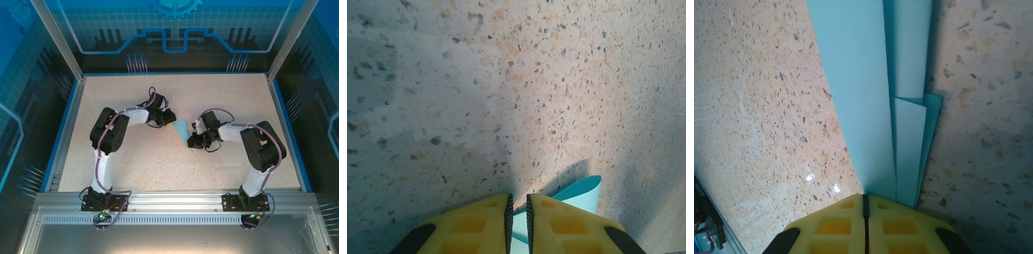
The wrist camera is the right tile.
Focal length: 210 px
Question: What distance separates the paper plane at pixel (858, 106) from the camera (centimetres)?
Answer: 8.1

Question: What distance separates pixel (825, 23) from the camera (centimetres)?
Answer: 8.0

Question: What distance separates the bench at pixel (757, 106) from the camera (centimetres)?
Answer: 15.0

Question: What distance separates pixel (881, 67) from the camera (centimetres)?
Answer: 7.0

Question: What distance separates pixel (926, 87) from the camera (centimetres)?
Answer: 6.5

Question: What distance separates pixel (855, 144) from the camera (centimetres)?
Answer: 8.8

